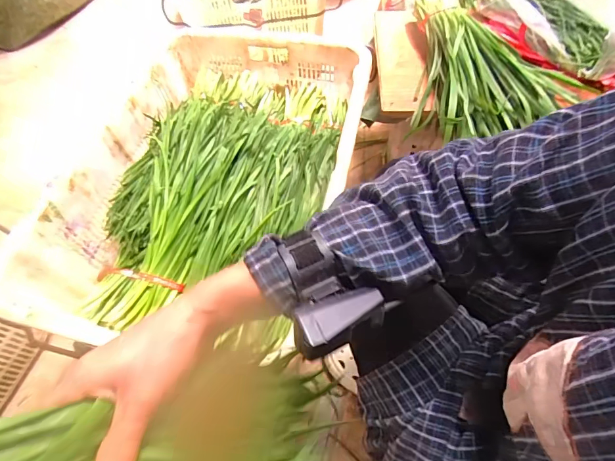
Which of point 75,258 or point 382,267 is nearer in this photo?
point 382,267

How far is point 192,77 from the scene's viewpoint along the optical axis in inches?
36.16

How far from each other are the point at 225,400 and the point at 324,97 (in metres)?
0.718

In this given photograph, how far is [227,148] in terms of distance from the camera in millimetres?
705

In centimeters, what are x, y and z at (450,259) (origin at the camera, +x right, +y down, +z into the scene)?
(11.0, 2.1, 29.4)

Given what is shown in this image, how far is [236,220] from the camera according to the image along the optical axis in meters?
0.651

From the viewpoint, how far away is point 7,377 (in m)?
0.744

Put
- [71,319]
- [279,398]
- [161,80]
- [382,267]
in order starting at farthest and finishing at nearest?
1. [161,80]
2. [71,319]
3. [279,398]
4. [382,267]

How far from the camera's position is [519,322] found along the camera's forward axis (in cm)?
39.2

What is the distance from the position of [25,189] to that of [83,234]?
1.694ft

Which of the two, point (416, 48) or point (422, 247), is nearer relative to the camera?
point (422, 247)

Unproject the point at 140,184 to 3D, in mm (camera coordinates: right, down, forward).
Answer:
(-337, -94, 760)

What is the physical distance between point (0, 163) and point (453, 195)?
1302mm

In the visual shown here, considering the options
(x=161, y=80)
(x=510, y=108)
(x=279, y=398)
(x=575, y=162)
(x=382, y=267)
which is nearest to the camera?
(x=575, y=162)

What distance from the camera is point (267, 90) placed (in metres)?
0.887

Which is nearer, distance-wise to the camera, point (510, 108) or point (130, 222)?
point (510, 108)

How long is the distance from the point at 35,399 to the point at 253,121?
719 millimetres

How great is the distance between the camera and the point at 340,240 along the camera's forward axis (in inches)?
11.61

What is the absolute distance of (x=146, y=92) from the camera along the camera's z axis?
77.6cm

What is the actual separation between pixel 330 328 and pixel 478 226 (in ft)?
0.430

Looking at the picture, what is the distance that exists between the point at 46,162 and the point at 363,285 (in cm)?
106.5

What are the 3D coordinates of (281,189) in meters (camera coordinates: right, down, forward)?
(-0.046, -0.075, 0.674)

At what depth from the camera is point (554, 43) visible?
729mm
